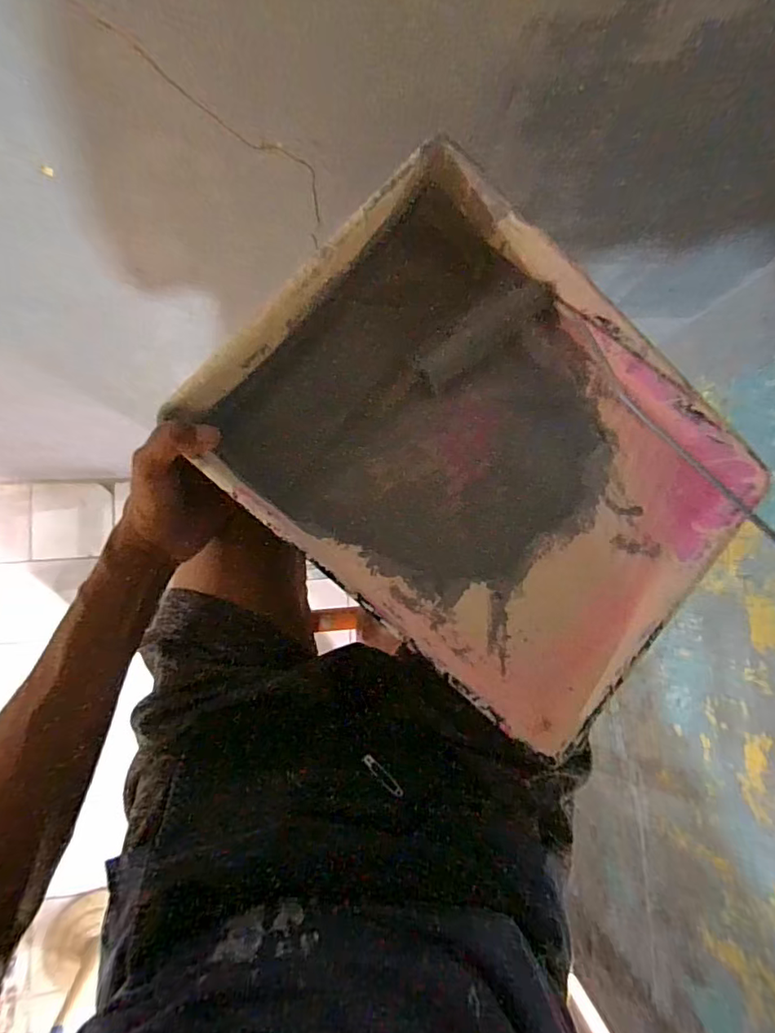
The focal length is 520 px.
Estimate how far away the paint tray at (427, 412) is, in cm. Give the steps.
Opposite edges: (289, 283), (658, 636)
Actual size ≈ 37.4 cm
Apparent size = √((658 − 289)² + (636 − 283)²) = 511 px
Depth = focal length × actual size ÷ apparent size = 520 × 37.4 ÷ 511 = 38.1 cm
